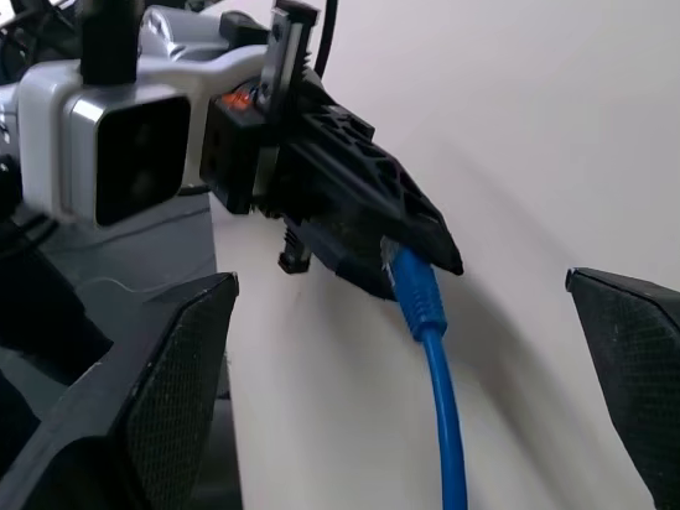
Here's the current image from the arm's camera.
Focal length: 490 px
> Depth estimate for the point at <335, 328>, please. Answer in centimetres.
about 23.6 cm
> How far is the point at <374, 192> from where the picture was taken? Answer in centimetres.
about 14.5 cm
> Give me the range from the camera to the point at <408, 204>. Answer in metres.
about 0.146 m
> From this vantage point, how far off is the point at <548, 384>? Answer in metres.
about 0.180 m
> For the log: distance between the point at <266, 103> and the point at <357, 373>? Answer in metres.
about 0.119 m
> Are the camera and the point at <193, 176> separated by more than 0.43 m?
no
